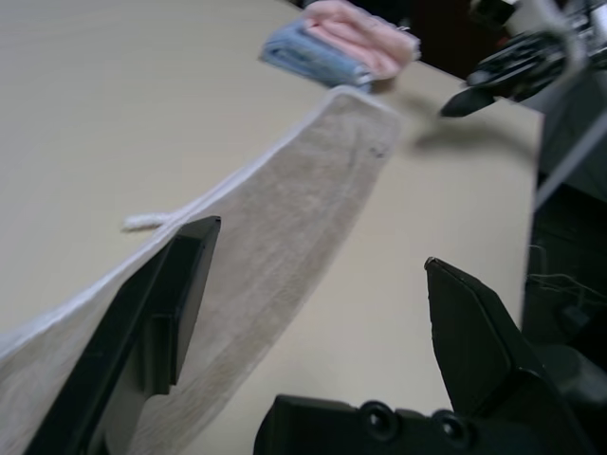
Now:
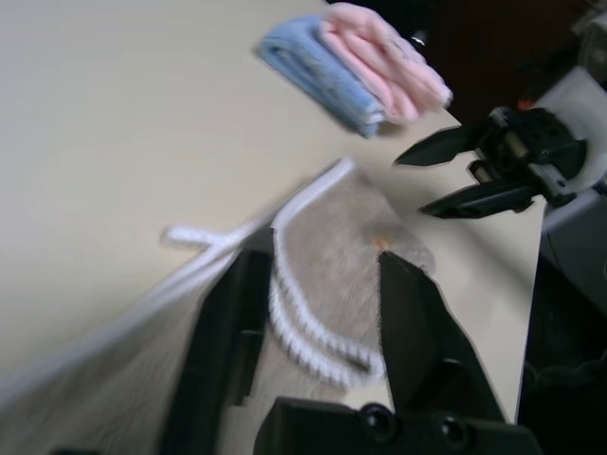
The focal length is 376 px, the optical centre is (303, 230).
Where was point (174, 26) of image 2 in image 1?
[198, 55]
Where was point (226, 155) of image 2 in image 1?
[256, 125]
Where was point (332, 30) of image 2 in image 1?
[314, 24]
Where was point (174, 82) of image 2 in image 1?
[208, 89]
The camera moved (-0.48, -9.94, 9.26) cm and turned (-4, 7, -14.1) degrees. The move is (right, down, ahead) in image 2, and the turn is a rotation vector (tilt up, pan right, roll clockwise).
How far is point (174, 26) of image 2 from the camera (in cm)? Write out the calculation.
In image 1: (198, 55)
Lens distortion: small
With the camera's turn undone = (198, 55) rotated by (4, -7, 14.1) degrees = (195, -13)
Shift in y = -13 - 26 = -39 px
Pixels from centre = -13 - 230 = -243 px
Depth = (focal length * move down - pixels from centre * move ahead) / shift = (376 * (-9.94) - (-243) * 9.26) / (-39) = (-3737.44 - (-2250.18)) / (-39) = -1487.26 / (-39) = 38.1 cm
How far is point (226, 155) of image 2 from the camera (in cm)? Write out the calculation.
In image 1: (256, 125)
Lens distortion: small
With the camera's turn undone = (256, 125) rotated by (4, -7, 14.1) degrees = (239, 80)
Shift in y = 80 - 155 = -75 px
Pixels from centre = 80 - 230 = -150 px
Depth = (focal length * move down - pixels from centre * move ahead) / shift = (376 * (-9.94) - (-150) * 9.26) / (-75) = (-3737.44 - (-1389)) / (-75) = -2348.44 / (-75) = 31.3 cm
